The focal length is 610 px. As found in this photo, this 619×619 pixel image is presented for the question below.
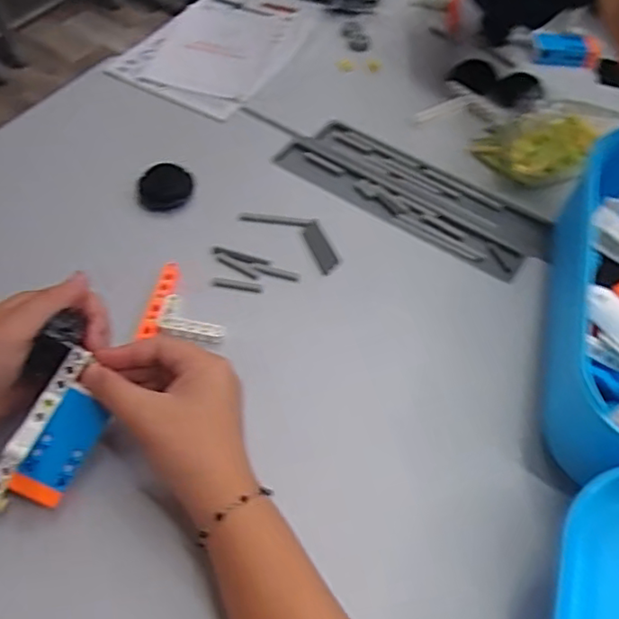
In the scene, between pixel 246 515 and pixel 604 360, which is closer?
pixel 246 515

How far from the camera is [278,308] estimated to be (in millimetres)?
476

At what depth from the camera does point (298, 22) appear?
0.67 metres

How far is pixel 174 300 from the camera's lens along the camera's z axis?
1.513ft

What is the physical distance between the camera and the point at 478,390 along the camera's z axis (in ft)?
1.47

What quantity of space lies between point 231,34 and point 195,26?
4.0cm

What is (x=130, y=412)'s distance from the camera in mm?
342

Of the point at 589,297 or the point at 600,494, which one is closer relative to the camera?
the point at 600,494

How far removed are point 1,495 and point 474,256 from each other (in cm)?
38.7

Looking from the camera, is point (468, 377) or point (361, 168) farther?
point (361, 168)

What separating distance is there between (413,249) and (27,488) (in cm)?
33.3

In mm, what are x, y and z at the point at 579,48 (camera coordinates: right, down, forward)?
(291, -282, 654)

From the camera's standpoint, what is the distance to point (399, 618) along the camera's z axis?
396mm

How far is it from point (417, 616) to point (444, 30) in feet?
1.98

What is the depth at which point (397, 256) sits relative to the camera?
501 millimetres

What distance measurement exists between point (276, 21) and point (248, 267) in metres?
0.34

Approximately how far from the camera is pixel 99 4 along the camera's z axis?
5.340ft

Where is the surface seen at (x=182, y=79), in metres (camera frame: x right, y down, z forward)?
(-0.128, -0.232, 0.611)

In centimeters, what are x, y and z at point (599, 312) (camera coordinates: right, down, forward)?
(20.3, 0.2, 42.5)

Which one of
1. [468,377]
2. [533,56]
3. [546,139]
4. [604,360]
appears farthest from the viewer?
[533,56]

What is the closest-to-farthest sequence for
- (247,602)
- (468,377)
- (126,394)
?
(247,602), (126,394), (468,377)

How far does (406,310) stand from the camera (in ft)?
1.57

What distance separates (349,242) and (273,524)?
255 mm
